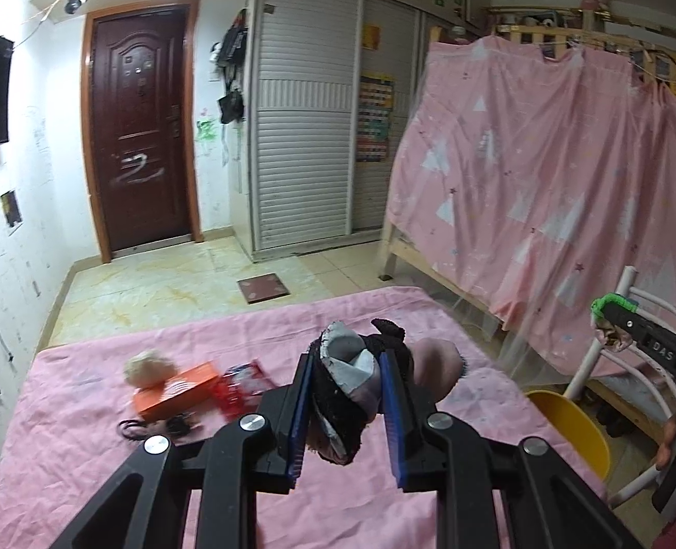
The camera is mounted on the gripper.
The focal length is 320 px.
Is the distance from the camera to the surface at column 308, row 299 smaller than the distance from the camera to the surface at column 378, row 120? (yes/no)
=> yes
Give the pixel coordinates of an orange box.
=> column 174, row 392
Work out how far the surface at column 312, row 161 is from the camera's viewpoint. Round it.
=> 2.1 m
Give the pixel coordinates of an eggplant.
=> not visible
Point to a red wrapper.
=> column 241, row 385
